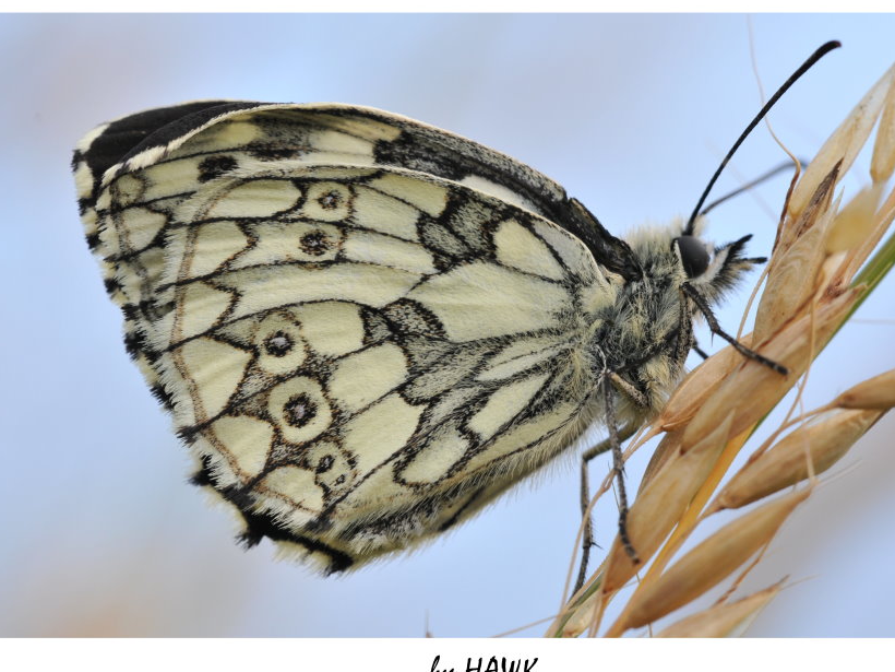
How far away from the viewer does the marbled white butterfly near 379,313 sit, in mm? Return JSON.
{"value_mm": 39}
